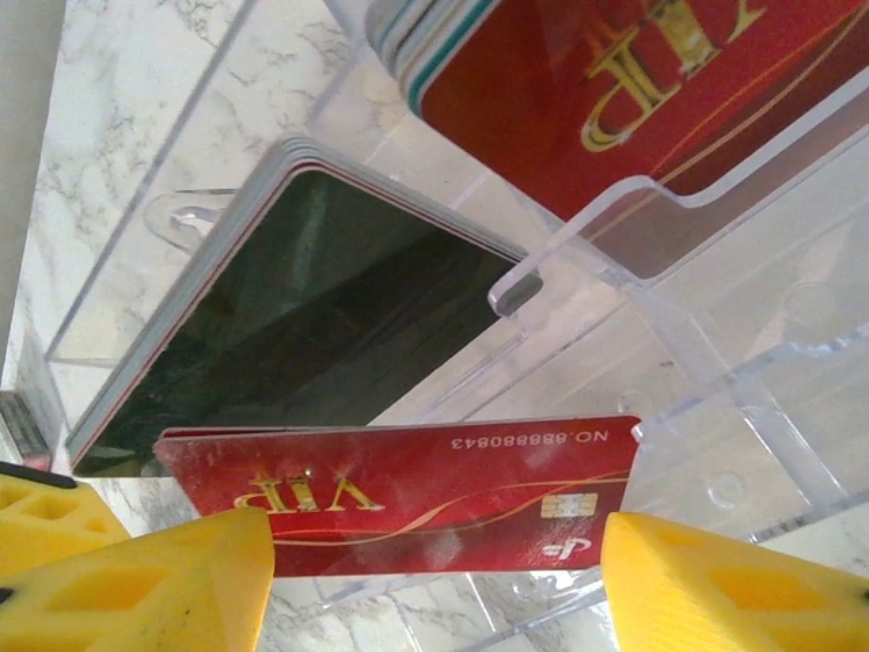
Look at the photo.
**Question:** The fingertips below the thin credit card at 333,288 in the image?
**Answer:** Yes.

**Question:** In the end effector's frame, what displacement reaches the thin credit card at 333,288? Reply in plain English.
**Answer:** The TCP reaches the thin credit card at 333,288 after a tool-frame translation of 16 mm left, 43 mm up and 9 mm forward.

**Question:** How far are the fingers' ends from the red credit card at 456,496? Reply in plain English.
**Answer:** Right now, the red credit card at 456,496 is 12 mm from the gripper tips.

